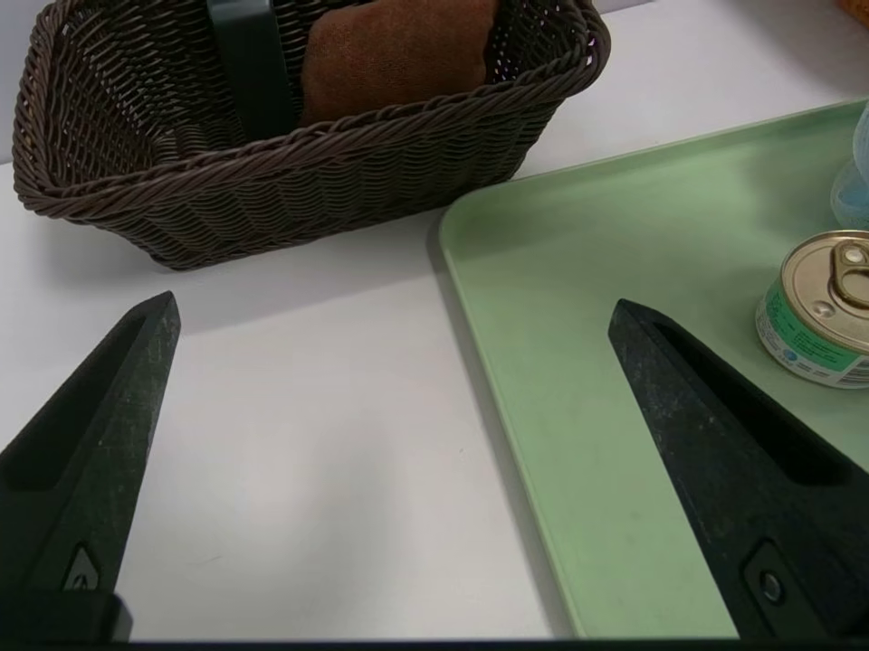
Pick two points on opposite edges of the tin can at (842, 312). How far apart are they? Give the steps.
True size ≈ 7.2 cm
Endpoints: (842, 231), (842, 387)
Apparent size = 387 - 231 = 156 px
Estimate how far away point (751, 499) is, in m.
0.08
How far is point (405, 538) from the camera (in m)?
0.26
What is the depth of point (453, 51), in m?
0.33
